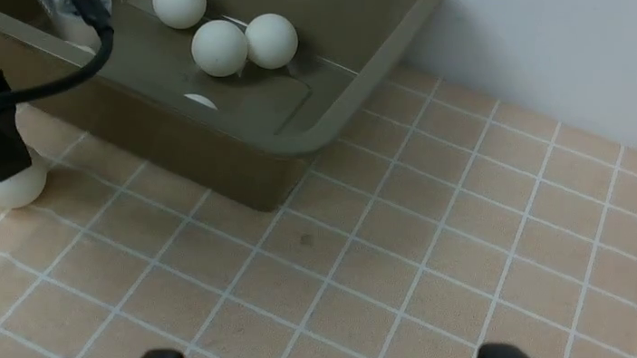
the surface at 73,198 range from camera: 51.7 cm
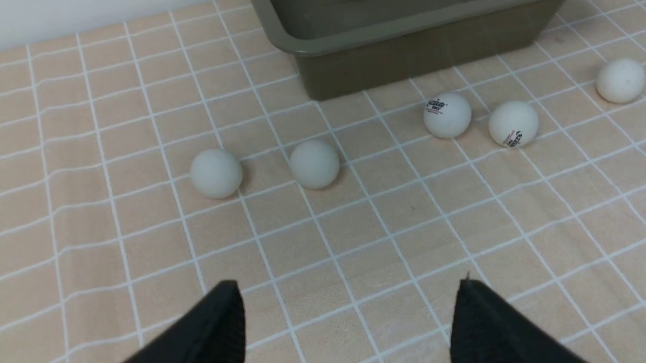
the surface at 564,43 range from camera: 51.0 cm
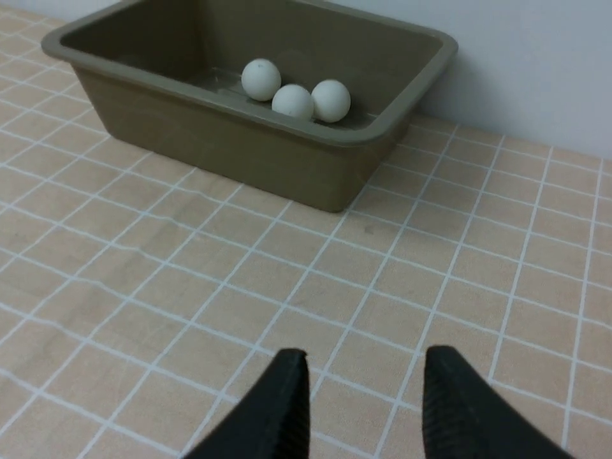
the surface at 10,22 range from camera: 77.6 cm
